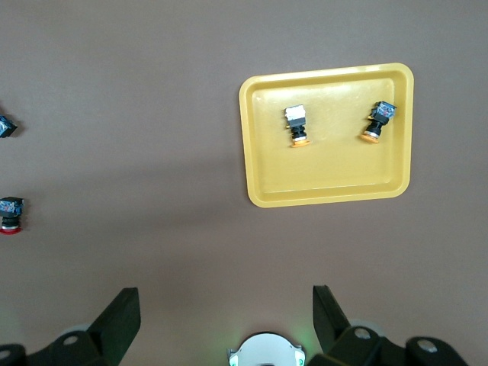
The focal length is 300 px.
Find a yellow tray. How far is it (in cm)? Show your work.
Location: (341, 168)
Edges: (243, 142), (411, 128)
Size in the image = sqrt((411 - 243)^2 + (142 - 128)^2) = 169 px
Real size: about 33.0 cm
Distance from the camera = focal length * real size / size in the image = 300 * 33.0 / 169 = 58.6 cm
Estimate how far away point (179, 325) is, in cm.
72.6
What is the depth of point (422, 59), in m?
0.567
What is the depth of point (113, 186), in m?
0.642
